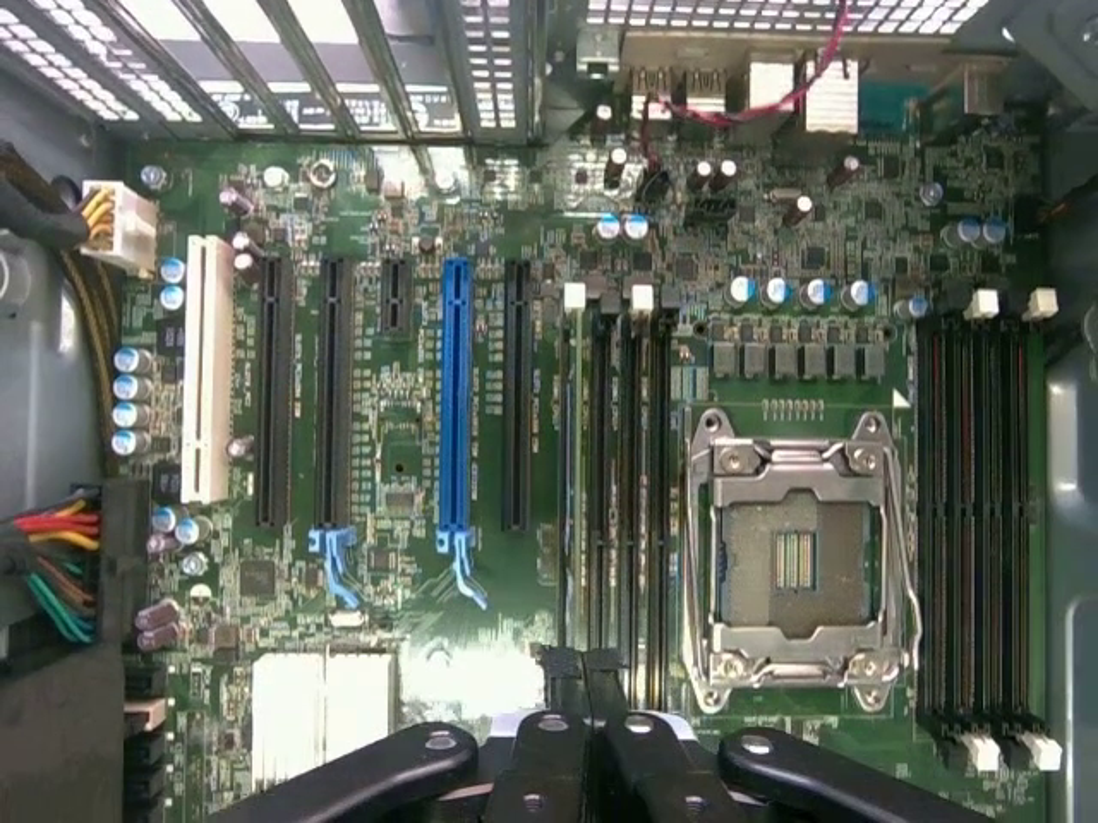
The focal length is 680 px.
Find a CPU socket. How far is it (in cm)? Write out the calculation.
Location: (798, 587)
Edges: (801, 439), (801, 684)
Span in pixels = 684 - 439 = 245 px
Real span ~ 8.3 cm
Distance from the camera = focal length * real span / span in pixels = 680 * 8.3 / 245 = 23.0 cm
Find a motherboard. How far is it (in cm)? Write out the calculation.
Location: (669, 403)
Edges: (152, 479), (1042, 473)
Span in pixels = sqrt((1042 - 152)**2 + (479 - 473)**2) = 890 px
Real span ~ 30.4 cm
Distance from the camera = focal length * real span / span in pixels = 680 * 30.4 / 890 = 23.2 cm
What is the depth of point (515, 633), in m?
0.228
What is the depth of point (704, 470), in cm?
22.9
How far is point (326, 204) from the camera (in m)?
0.231
